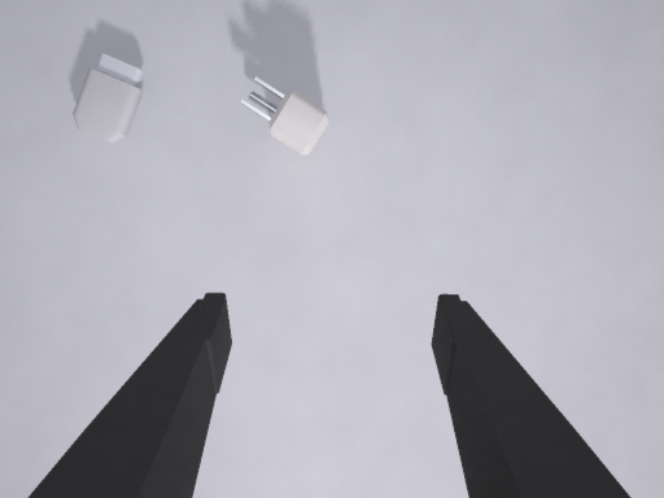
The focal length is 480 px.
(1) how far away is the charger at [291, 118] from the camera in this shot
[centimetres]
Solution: 22.7 centimetres.
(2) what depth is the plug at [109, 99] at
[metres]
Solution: 0.237 metres.
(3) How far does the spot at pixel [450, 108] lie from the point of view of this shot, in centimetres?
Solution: 25.9 centimetres.
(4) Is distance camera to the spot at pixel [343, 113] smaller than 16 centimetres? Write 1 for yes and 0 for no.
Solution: 0
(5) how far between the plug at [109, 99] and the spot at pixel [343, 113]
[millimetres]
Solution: 118 millimetres.
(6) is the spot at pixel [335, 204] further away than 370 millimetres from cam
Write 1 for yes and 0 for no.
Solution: 0
